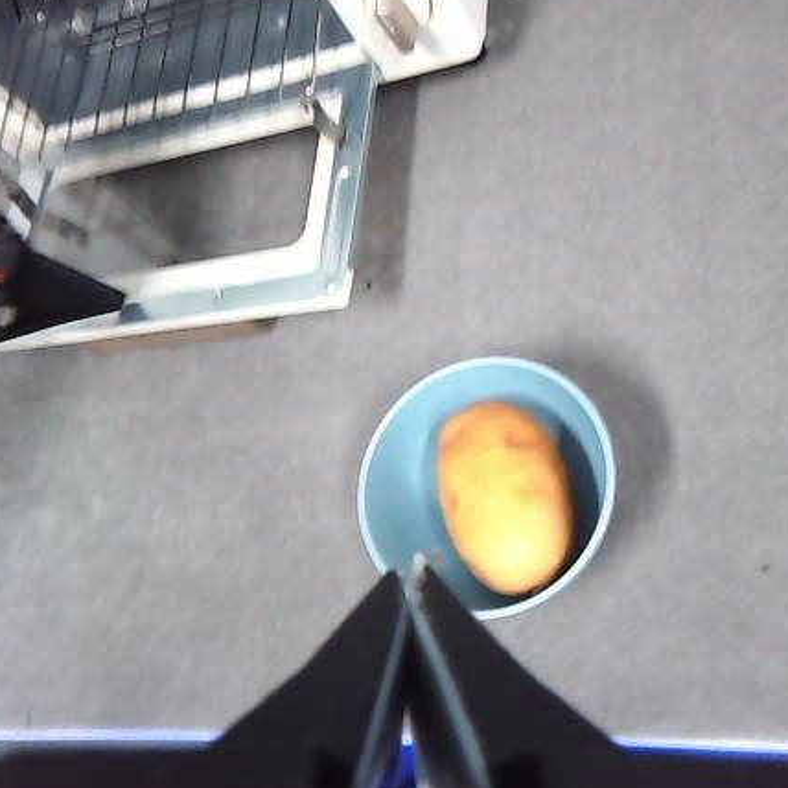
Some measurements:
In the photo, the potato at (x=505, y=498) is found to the right of the gripper.
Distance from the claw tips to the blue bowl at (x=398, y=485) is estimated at 10.9 inches.
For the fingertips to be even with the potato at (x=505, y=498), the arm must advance 8.1 inches.
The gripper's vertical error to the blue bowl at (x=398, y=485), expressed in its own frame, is 4.0 inches down.
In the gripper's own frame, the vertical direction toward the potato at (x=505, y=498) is down.
